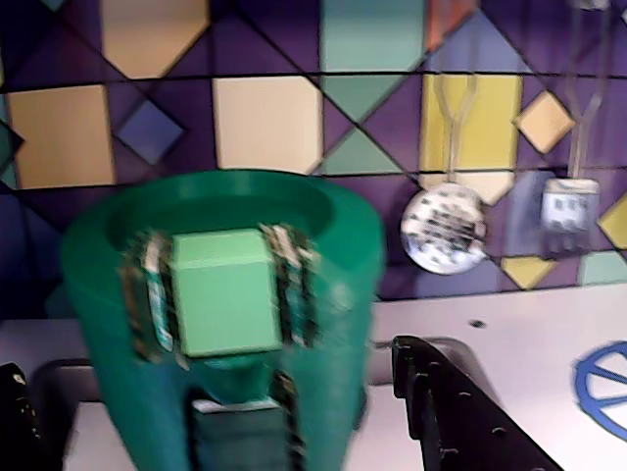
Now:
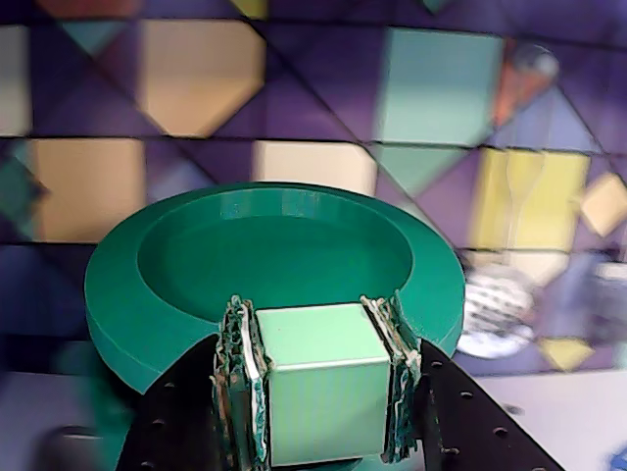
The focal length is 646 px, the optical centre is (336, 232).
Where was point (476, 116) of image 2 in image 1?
[411, 43]
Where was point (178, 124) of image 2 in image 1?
[136, 68]
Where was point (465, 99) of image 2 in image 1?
[400, 27]
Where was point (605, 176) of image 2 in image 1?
[540, 94]
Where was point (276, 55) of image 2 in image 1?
out of view
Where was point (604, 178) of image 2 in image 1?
[539, 96]
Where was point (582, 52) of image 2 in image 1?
out of view
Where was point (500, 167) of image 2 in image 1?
[436, 90]
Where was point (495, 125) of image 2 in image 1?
[428, 50]
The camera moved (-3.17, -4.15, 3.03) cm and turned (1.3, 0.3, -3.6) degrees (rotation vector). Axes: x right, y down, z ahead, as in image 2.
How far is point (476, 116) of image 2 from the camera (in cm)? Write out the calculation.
Match in image 1: (411, 43)
Lens distortion: small
Without the rotation = (411, 43) rotated by (-1.3, -0.3, 3.6) degrees = (418, 64)
Shift in x = 418 - 476 = -58 px
Pixels from centre = 418 - 336 = 82 px
Depth = (focal length * move right - pixels from centre * move ahead) / shift = (646 * (-3.17) - 82 * 3.03) / (-58) = (-2047.82 - 248.46) / (-58) = -2296.28 / (-58) = 39.6 cm
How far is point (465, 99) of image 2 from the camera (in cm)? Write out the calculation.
Match in image 1: (400, 27)
Lens distortion: small
Without the rotation = (400, 27) rotated by (-1.3, -0.3, 3.6) degrees = (408, 47)
Shift in x = 408 - 465 = -57 px
Pixels from centre = 408 - 336 = 72 px
Depth = (focal length * move right - pixels from centre * move ahead) / shift = (646 * (-3.17) - 72 * 3.03) / (-57) = (-2047.82 - 218.16) / (-57) = -2265.98 / (-57) = 39.8 cm
